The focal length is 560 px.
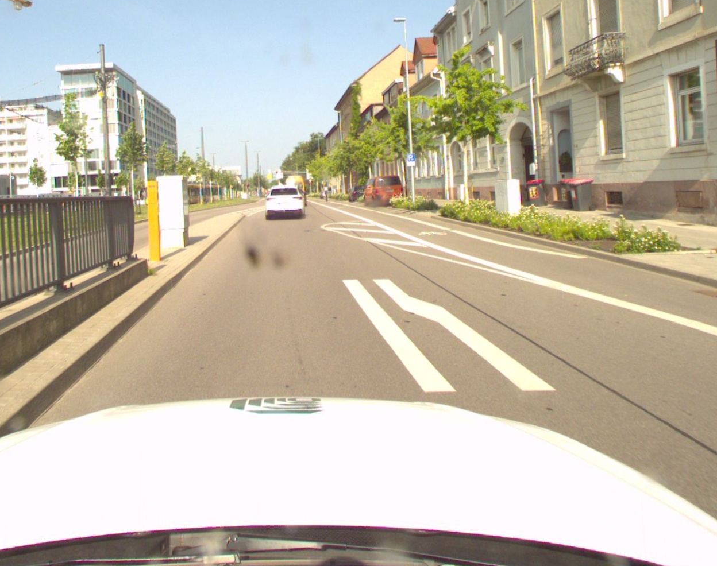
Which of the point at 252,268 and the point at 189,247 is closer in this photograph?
the point at 252,268

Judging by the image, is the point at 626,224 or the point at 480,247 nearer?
the point at 480,247

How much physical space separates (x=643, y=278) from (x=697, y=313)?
8.57 ft

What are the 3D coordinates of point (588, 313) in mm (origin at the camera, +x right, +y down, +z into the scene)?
(2672, 303, 7408)

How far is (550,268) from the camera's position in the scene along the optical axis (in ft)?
35.9

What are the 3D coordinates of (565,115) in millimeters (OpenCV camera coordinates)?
(8110, -6720, 23240)

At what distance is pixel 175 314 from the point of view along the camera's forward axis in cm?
686

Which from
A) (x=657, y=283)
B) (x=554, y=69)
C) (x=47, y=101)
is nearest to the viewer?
(x=657, y=283)

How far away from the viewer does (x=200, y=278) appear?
9.56 metres

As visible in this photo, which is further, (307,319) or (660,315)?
(660,315)

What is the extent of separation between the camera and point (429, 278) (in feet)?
32.1

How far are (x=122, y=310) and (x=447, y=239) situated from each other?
1105cm

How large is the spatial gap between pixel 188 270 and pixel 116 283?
3.19 metres

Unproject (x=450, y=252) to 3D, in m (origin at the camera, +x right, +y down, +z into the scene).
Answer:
(1.96, -0.73, 13.22)

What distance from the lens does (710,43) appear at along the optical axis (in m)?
14.9

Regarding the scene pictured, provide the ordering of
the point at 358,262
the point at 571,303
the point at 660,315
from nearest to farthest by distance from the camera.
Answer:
the point at 660,315 → the point at 571,303 → the point at 358,262

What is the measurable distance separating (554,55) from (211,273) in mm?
18437

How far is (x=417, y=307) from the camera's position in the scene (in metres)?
7.50

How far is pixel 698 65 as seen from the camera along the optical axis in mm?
15338

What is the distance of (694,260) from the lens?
36.5 ft

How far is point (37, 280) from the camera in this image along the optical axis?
5.01 meters

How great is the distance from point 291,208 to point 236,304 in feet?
56.5

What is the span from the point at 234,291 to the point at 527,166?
22497mm
